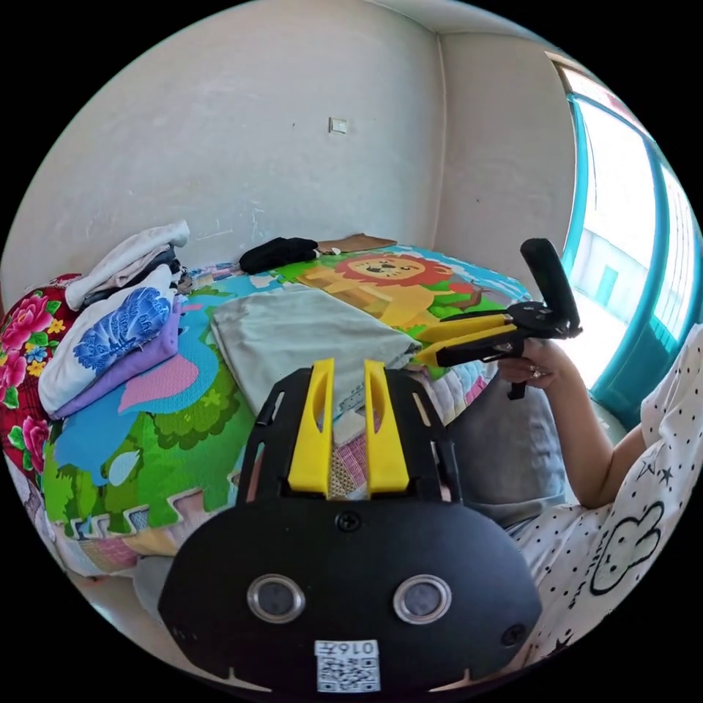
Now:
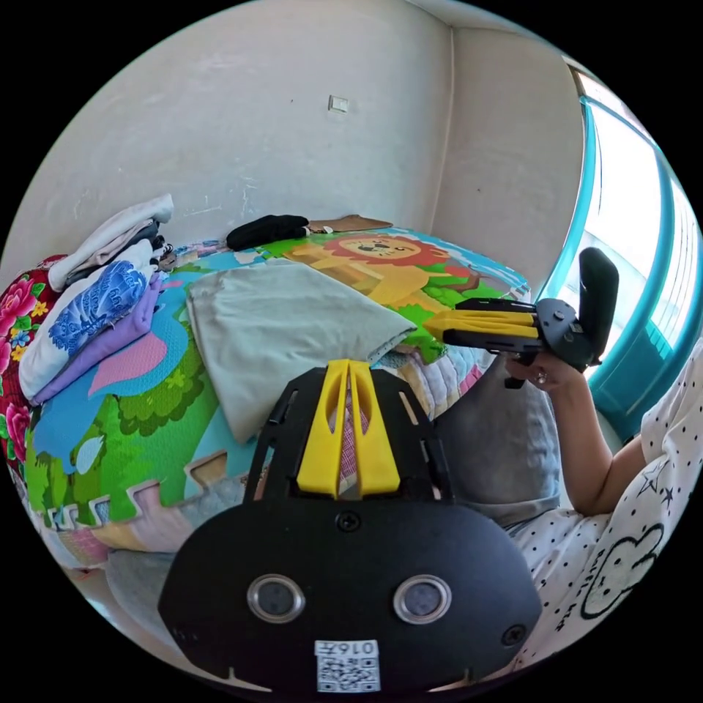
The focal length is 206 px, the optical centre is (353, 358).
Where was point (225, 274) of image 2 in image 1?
[246, 300]
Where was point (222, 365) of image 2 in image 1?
[255, 386]
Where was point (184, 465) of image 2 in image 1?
[227, 474]
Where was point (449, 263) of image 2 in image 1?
[453, 280]
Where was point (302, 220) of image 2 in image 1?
[312, 243]
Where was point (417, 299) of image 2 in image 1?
[424, 319]
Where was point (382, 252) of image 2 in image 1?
[389, 272]
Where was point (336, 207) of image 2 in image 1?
[342, 227]
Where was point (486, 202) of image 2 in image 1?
[485, 213]
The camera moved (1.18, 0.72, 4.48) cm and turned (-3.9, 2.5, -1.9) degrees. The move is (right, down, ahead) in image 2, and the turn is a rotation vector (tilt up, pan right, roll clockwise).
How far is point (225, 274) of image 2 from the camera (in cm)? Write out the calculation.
In image 1: (246, 300)
Lens distortion: too large to triangulate
Depth ≈ 38.5 cm
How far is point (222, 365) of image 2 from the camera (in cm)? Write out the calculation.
In image 1: (255, 386)
Lens distortion: too large to triangulate
Depth ≈ 23.1 cm
